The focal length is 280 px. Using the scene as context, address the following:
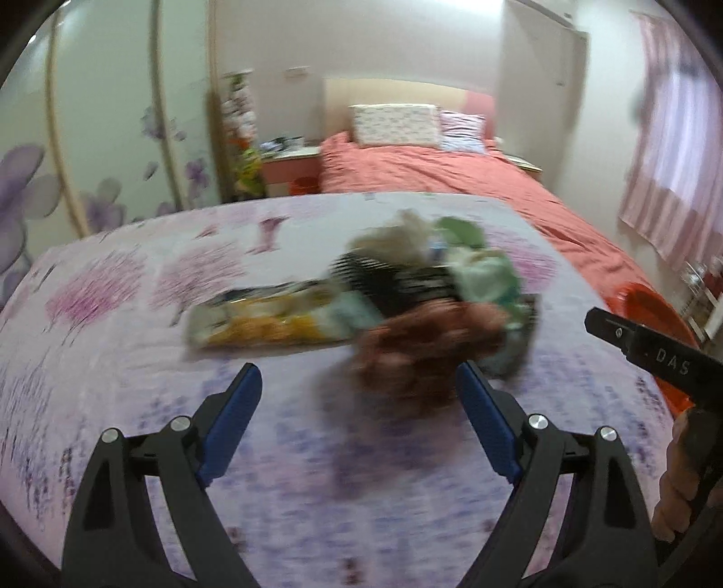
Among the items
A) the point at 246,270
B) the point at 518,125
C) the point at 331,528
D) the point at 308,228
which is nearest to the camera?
the point at 331,528

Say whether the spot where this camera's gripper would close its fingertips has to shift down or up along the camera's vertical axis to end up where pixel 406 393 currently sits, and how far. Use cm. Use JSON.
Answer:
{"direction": "down", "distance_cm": 2.0}

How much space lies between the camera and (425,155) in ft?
5.516

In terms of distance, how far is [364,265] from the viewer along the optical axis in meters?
0.282

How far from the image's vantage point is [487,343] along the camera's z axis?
15.6cm

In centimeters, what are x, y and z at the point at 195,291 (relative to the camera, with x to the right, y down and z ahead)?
(-17.9, -0.4, 26.5)

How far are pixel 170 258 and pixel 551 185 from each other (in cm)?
350.7

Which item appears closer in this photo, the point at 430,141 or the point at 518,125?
the point at 430,141

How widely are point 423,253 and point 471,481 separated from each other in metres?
0.177

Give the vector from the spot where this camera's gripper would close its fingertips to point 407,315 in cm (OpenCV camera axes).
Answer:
(2.5, -2.4, 1.7)

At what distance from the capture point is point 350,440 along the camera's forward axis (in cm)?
16.2

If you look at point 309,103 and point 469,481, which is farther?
point 309,103

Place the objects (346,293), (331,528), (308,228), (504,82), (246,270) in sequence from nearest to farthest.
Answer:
(331,528)
(346,293)
(246,270)
(308,228)
(504,82)

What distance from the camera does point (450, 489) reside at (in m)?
0.135

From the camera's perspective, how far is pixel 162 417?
0.518ft

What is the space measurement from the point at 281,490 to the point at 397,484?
0.233ft

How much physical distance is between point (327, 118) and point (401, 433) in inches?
86.79

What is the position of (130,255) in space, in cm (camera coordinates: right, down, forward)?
(-36.3, -6.3, 32.4)

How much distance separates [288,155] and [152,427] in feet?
6.515

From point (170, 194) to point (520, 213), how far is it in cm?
184.0

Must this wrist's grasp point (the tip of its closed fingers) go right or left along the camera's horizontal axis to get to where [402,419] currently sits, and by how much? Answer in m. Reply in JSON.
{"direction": "right", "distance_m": 0.029}

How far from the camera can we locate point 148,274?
28.8cm

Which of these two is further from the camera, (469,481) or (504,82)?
(504,82)

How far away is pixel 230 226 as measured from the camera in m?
0.374

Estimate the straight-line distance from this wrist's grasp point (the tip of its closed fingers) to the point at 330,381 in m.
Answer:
0.074

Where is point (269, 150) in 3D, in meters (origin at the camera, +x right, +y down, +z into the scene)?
(-0.672, -1.073, 1.782)

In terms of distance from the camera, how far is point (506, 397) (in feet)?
0.266
